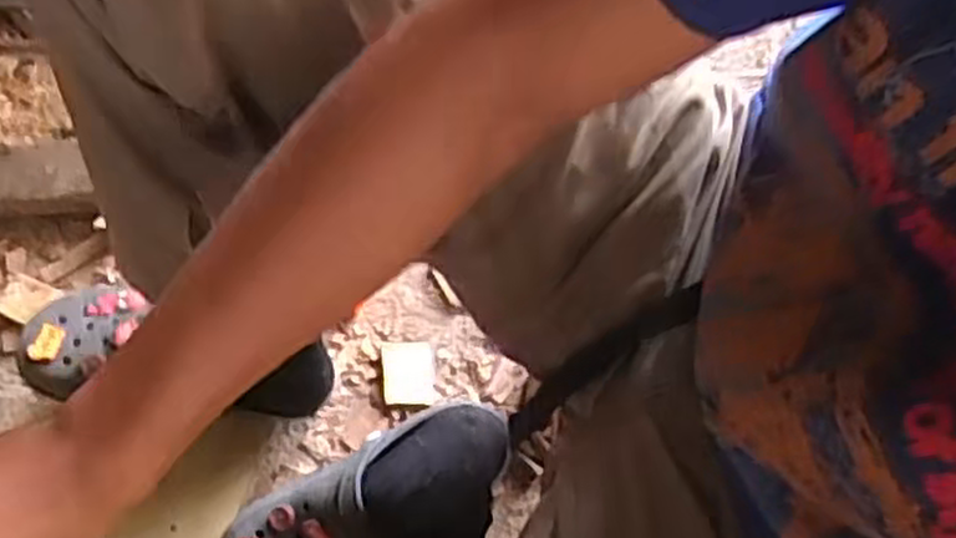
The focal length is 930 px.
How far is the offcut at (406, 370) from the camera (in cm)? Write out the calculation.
Endpoints: (410, 342), (410, 407)
True size ≈ 6.0 cm
Size in pixels = 407 - 342 = 65 px
Distance from the camera = focal length * true size / size in pixels = 930 * 6.0 / 65 = 85.8 cm
